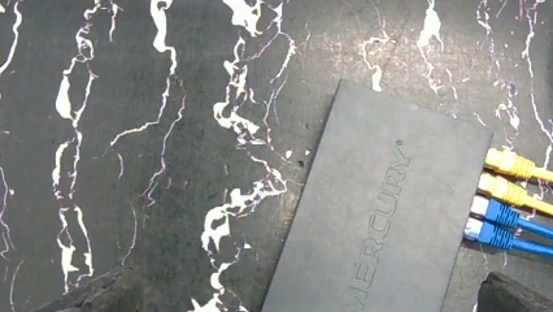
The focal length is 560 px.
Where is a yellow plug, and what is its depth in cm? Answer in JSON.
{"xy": [505, 163], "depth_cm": 34.9}
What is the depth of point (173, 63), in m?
0.36
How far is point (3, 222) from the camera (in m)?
0.34
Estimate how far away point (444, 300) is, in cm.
35.3
